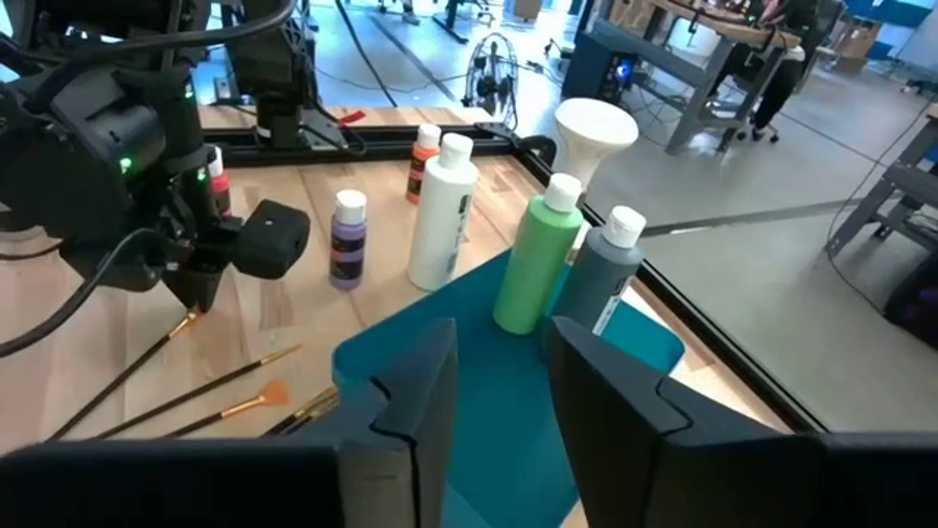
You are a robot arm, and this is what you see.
relative position of the brush at (285, 352) wrt fingertips in gripper coords
Answer in centimeters.
=> Go 16.5 centimeters to the left, 16.0 centimeters down and 25.4 centimeters forward.
